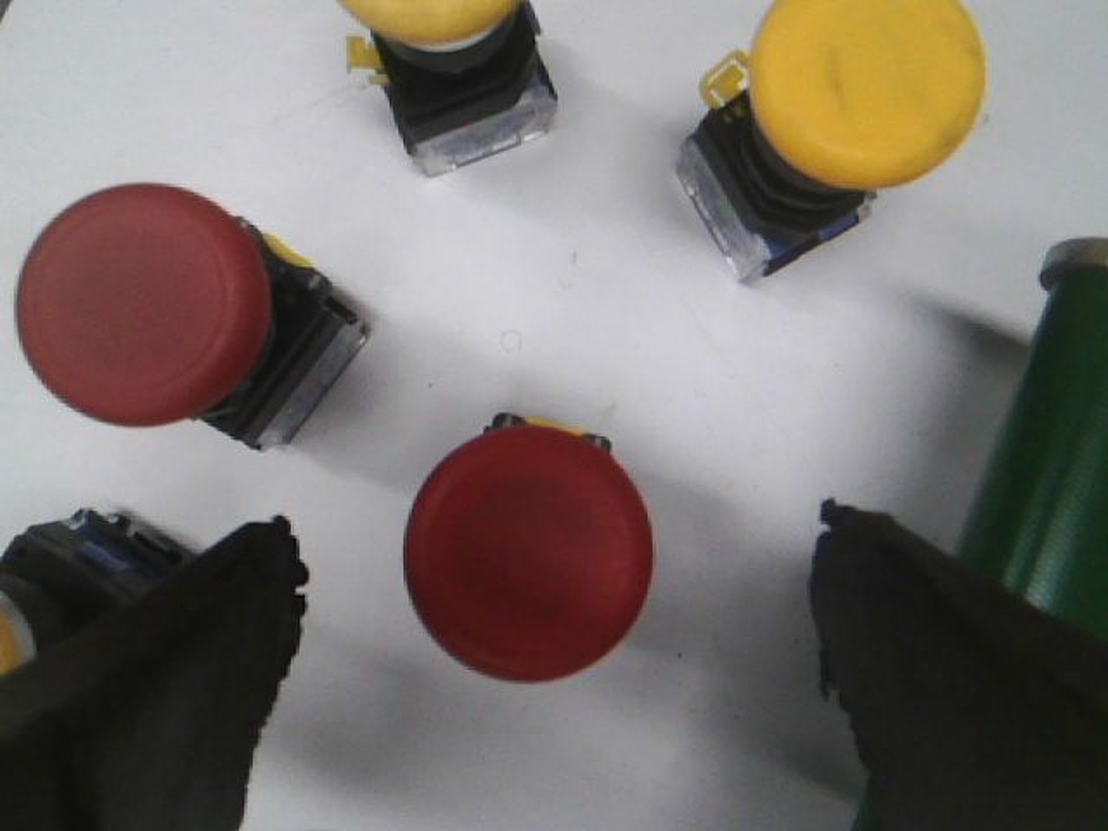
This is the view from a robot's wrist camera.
1. Is the yellow button seen at (x=868, y=87) the wrong answer to 'which is more to the right in this image, the yellow button seen at (x=868, y=87) or the red-capped button seen at (x=144, y=310)?'
no
2. If this photo were cut into a left photo and a right photo, which one, right or left, would the yellow button seen at (x=868, y=87) mostly be missing from?
left
3. To protect a centred gripper from the red-capped button seen at (x=144, y=310), on which side should a bumper pad go, right or left?
left
